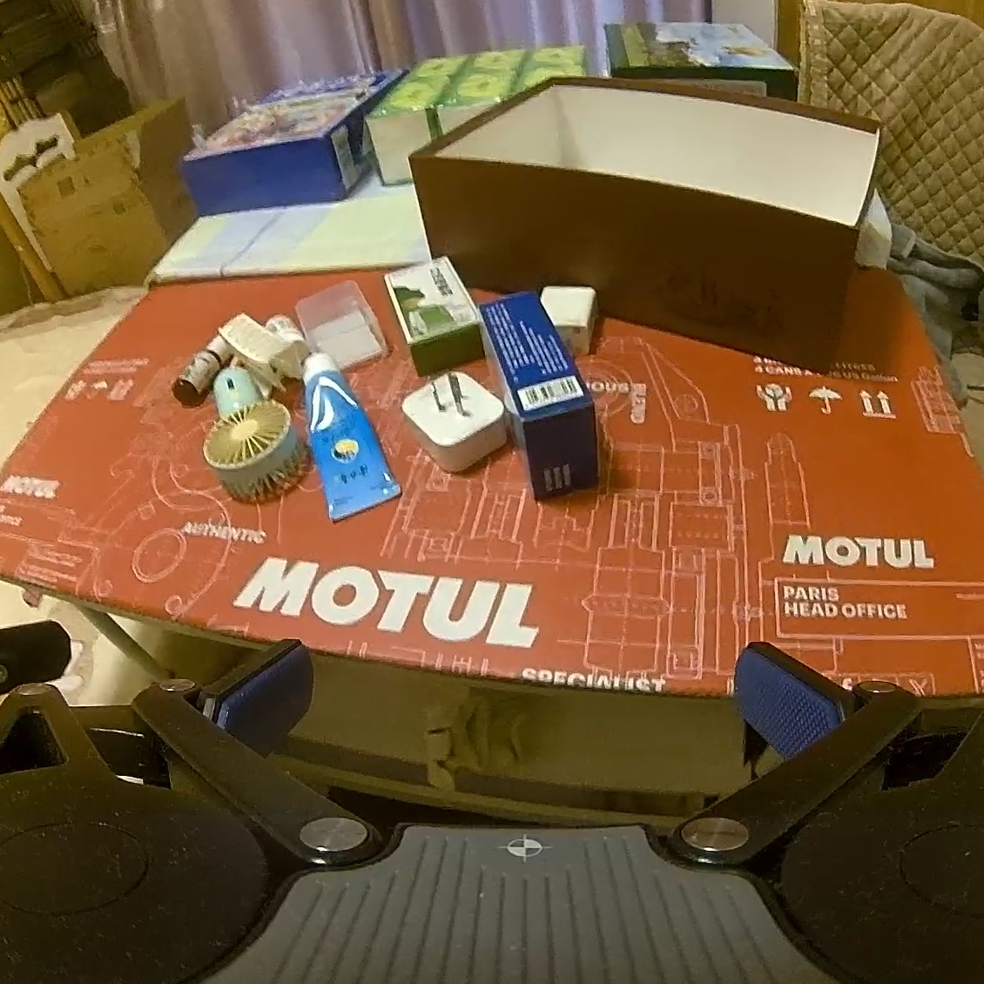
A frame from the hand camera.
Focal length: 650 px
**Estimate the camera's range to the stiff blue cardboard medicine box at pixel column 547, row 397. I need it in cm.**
33.2 cm

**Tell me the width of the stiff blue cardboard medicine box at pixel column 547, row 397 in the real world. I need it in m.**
0.043 m

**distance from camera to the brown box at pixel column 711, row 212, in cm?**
36.8 cm

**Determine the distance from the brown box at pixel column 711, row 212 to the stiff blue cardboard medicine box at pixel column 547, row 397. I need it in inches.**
6.6 in

